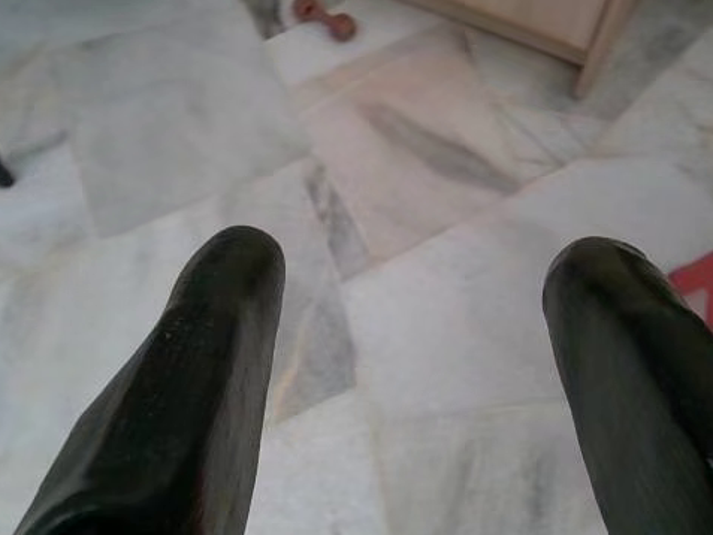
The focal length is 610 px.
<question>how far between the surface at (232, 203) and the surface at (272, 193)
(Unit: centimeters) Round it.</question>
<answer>It comes to 6 cm.</answer>
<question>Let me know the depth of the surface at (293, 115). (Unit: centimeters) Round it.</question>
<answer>89 cm or so.</answer>
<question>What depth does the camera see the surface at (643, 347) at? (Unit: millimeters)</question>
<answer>Looks like 72 mm.</answer>
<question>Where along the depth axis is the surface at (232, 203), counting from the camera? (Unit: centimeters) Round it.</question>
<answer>About 84 cm from the camera.</answer>
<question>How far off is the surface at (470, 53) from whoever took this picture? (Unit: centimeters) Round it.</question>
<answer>92 cm from the camera.</answer>
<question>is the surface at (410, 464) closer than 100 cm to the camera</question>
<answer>yes</answer>
